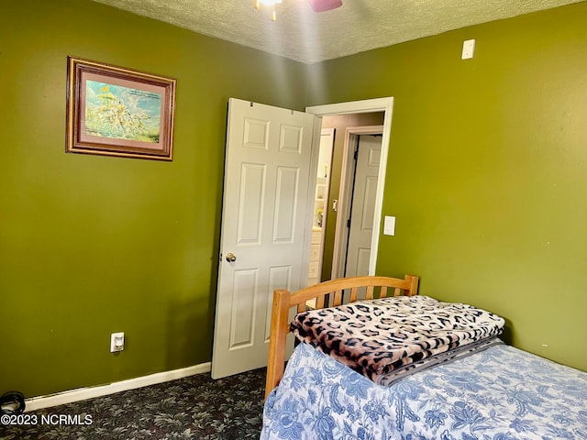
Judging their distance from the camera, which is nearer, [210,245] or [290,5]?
[290,5]

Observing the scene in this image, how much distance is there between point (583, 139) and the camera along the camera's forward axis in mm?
1673

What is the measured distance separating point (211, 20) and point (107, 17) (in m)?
0.57

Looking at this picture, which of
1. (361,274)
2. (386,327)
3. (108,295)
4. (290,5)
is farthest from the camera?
(361,274)

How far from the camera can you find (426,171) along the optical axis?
7.38 feet

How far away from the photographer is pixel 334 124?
13.4 feet

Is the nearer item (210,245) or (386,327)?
(386,327)

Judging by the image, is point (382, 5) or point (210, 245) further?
point (210, 245)

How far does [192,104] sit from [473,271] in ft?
6.46

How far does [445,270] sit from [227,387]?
160cm

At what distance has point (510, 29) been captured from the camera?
1898mm

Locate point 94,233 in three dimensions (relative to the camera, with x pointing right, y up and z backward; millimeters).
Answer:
(-1173, -78, -2260)

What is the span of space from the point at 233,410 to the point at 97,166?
166cm

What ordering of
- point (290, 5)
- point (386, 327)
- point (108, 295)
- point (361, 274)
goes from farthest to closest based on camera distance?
point (361, 274) > point (108, 295) > point (290, 5) > point (386, 327)

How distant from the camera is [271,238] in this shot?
2805 mm

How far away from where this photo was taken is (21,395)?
7.02ft

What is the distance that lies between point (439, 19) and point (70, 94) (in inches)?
79.2

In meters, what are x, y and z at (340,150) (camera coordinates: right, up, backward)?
(0.50, 0.73, -4.04)

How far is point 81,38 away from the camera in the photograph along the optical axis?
6.91ft

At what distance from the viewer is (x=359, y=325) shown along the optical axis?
1640mm

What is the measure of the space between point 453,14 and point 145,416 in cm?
273

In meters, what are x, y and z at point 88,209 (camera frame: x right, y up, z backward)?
(-1.19, 0.06, -2.23)

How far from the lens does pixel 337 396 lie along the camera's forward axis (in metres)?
1.50
